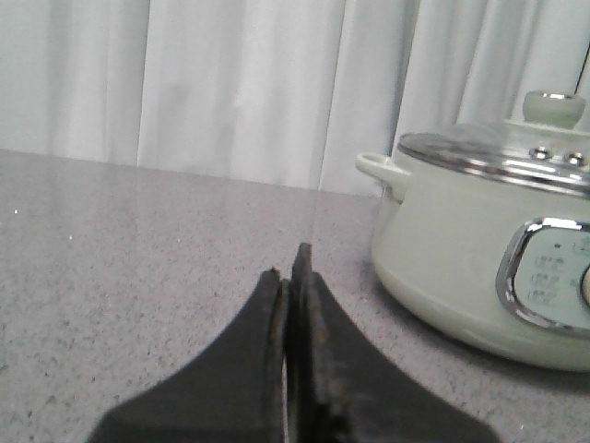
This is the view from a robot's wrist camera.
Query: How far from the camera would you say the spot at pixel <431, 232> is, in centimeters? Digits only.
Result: 34
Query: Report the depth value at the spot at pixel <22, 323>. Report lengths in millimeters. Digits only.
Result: 306
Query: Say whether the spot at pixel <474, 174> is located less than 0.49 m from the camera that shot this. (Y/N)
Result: Y
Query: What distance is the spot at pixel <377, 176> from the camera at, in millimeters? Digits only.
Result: 371
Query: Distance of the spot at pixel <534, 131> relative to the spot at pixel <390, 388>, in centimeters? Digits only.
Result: 36
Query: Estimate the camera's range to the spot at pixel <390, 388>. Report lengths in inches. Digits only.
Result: 3
